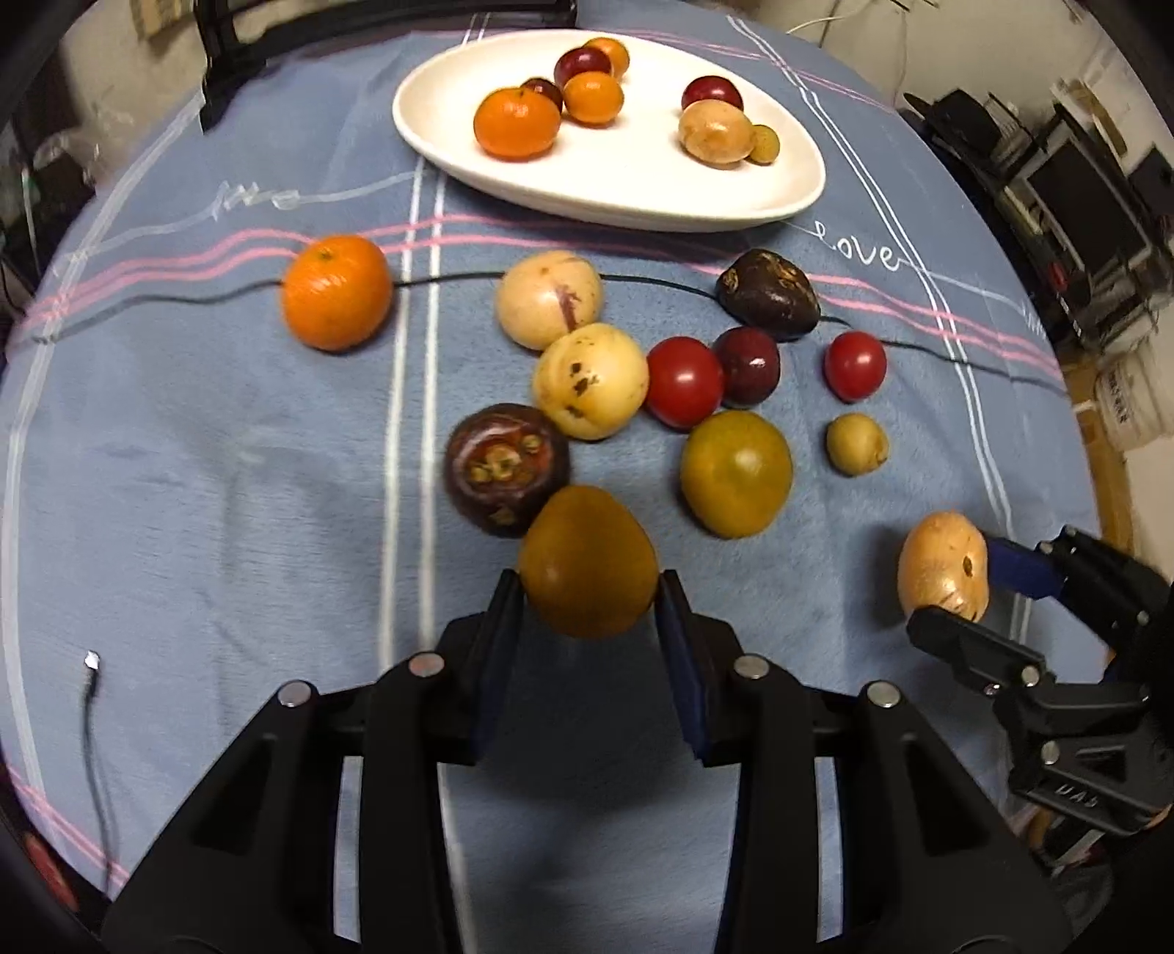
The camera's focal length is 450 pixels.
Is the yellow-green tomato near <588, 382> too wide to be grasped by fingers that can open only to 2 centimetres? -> yes
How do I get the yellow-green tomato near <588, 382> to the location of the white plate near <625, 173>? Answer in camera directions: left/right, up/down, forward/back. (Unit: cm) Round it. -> 2 centimetres right, 13 centimetres up, 7 centimetres forward
